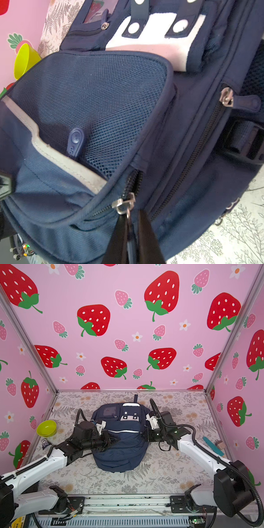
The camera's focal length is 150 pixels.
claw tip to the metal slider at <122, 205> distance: 2.1 cm.
